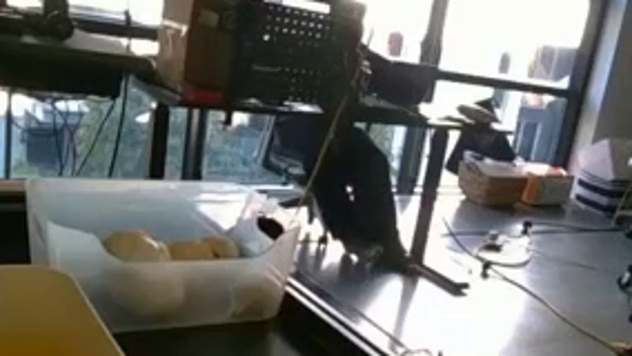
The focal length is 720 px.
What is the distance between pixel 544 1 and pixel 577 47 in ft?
1.73

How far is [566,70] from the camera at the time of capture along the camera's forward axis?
5.44m

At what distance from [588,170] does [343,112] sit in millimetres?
3326

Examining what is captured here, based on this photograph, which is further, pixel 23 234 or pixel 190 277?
pixel 23 234

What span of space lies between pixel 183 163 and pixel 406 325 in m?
1.46

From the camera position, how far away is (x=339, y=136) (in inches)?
131.26

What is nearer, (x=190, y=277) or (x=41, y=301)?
(x=41, y=301)

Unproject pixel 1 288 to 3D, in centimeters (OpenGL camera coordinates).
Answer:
(-17.5, -6.3, -41.6)

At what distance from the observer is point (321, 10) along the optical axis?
9.001 ft

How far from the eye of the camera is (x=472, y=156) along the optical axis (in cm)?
526.0

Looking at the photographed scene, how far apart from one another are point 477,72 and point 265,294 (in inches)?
183.22

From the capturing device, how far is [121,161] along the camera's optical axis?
3607mm

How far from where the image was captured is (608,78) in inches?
209.34

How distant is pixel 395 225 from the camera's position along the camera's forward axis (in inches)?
141.84

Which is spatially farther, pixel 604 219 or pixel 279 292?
pixel 604 219

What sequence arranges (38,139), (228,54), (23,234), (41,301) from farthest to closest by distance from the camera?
(38,139)
(228,54)
(23,234)
(41,301)

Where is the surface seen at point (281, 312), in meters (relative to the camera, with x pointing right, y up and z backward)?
(-0.028, -0.113, -0.605)

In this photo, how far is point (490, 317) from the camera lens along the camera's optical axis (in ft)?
10.27

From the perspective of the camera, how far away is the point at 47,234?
50.2cm

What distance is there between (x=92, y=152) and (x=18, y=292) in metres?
3.35

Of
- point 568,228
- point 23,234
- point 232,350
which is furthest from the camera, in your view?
point 568,228

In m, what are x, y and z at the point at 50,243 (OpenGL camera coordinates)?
(-0.178, -0.045, -0.502)

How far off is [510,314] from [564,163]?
2.84 metres
